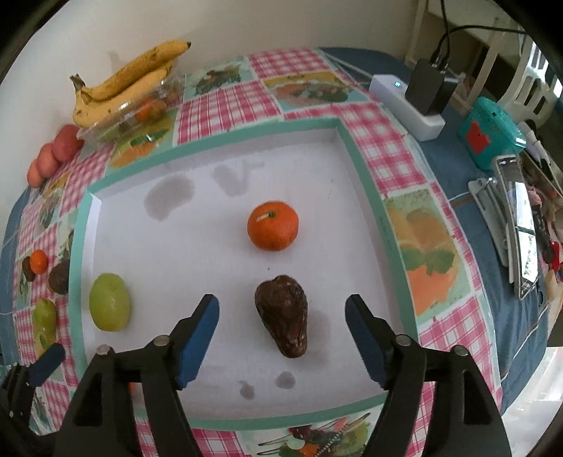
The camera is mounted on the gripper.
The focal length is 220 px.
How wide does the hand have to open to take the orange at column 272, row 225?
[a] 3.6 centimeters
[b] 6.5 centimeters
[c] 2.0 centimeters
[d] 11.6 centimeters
a
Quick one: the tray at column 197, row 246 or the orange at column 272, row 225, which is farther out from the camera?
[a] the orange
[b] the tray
b
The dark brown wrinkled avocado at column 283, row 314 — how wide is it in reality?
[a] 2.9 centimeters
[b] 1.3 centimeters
a
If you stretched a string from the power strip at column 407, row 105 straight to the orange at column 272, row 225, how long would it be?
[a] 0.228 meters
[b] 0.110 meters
a
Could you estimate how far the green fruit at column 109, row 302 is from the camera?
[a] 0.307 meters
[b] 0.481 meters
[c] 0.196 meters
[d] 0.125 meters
d
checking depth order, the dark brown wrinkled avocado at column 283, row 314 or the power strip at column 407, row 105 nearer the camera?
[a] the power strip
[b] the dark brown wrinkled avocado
b
